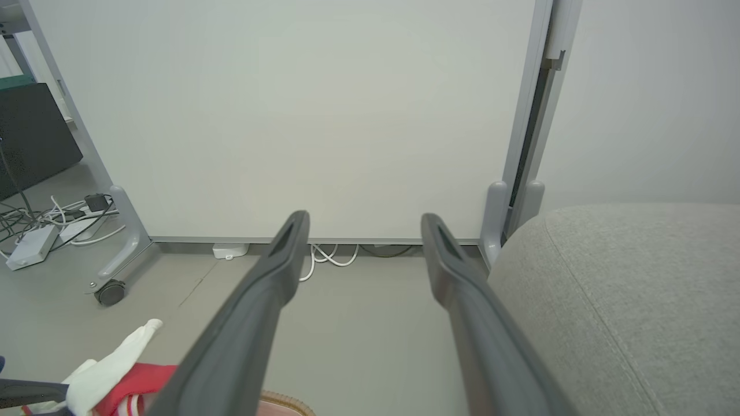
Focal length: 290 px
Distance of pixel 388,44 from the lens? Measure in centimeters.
The camera is 50.4cm from pixel 388,44.
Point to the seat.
624,289
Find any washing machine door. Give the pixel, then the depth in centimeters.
I can't see the washing machine door here.
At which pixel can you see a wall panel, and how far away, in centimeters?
288,115, 58.8cm
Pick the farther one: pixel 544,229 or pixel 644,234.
Pixel 544,229, it's more distant.
